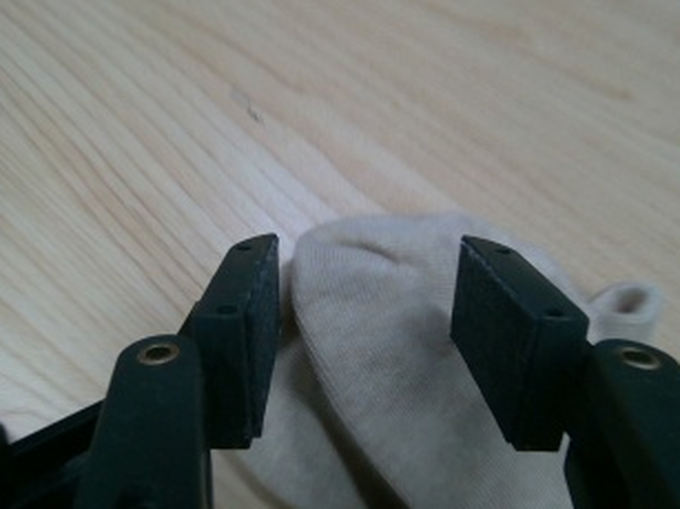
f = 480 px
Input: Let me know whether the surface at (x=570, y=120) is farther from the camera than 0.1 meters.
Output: yes
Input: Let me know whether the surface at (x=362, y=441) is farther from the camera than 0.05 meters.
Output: yes
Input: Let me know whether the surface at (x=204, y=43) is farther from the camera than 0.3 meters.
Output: no
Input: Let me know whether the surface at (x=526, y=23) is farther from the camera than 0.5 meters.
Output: no
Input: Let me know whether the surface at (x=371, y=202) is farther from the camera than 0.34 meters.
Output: no
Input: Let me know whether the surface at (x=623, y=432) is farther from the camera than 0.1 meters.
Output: no
